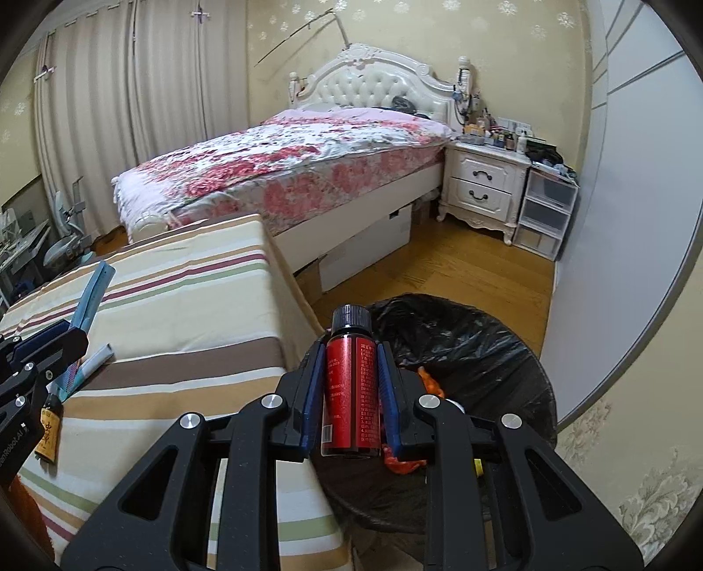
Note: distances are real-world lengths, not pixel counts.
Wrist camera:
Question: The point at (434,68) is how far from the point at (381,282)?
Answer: about 173 centimeters

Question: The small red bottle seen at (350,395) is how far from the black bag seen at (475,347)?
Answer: about 26 centimeters

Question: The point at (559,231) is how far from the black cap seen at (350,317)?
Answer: about 176 centimeters

